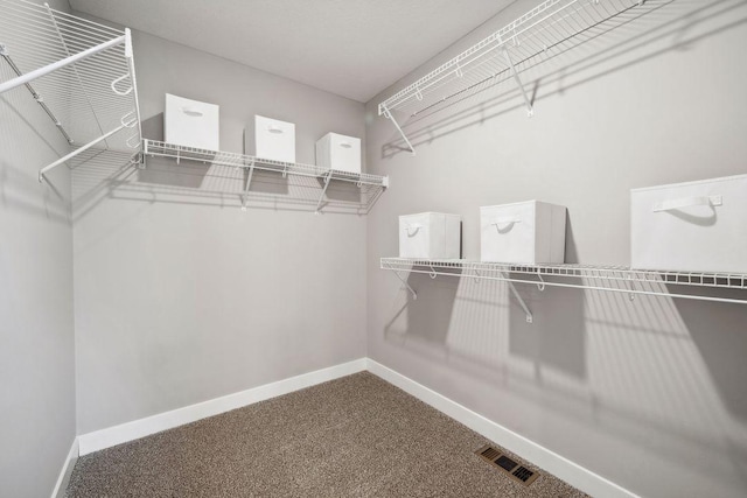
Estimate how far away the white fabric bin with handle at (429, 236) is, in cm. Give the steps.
Edges: (398, 235), (461, 236)
Actual span ≈ 37.4 cm
Span in pixels = √((461 - 398)² + (236 - 235)²) = 63 px
Focal length ≈ 330 px
Distance from the camera = focal length · actual span / span in pixels = 330 · 37.4 / 63 = 195.9 cm
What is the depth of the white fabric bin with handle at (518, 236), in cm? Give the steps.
Edges: (479, 232), (566, 232)
Actual span ≈ 38.1 cm
Span in pixels = 566 - 479 = 87 px
Distance from the camera = focal length · actual span / span in pixels = 330 · 38.1 / 87 = 144.5 cm
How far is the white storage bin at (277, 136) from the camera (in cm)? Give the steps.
Edges: (274, 118), (274, 161)
Actual span ≈ 27.4 cm
Span in pixels = 161 - 118 = 43 px
Distance from the camera = focal length · actual span / span in pixels = 330 · 27.4 / 43 = 210.3 cm
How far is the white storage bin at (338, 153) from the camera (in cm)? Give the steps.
Edges: (315, 154), (361, 154)
Actual span ≈ 34.7 cm
Span in pixels = 361 - 315 = 46 px
Distance from the camera = focal length · actual span / span in pixels = 330 · 34.7 / 46 = 248.9 cm
